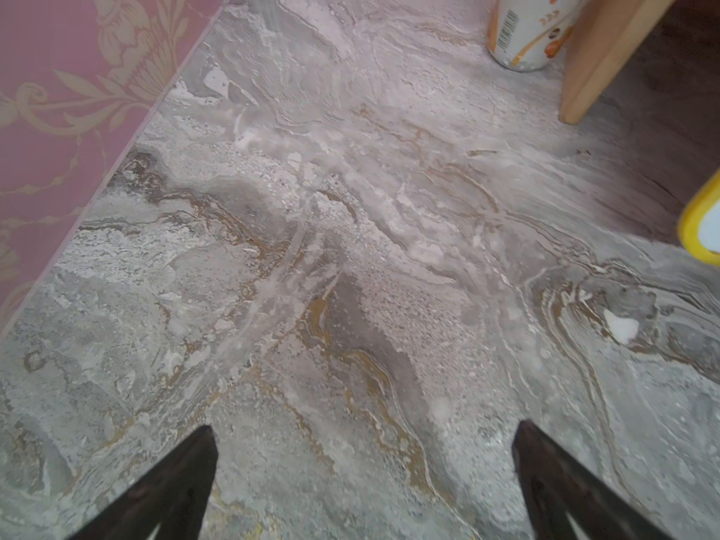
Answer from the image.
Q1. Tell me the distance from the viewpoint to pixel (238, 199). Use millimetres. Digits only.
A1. 229

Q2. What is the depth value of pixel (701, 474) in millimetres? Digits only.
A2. 162

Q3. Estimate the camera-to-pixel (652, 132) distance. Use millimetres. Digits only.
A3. 237

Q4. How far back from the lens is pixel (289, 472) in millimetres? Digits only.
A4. 170

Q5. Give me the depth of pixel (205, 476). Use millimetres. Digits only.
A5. 91

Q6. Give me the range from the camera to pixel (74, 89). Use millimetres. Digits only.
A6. 255

